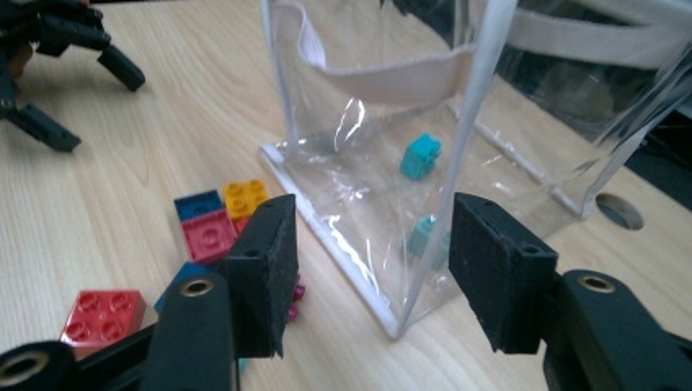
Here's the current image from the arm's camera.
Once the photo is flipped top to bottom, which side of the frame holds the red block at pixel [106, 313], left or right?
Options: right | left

left

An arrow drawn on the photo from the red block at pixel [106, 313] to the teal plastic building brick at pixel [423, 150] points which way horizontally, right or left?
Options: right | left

right

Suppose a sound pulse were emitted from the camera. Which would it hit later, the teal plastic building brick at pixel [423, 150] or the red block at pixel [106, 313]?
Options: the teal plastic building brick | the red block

the teal plastic building brick

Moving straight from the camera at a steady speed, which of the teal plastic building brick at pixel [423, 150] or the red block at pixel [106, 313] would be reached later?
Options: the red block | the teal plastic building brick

the teal plastic building brick

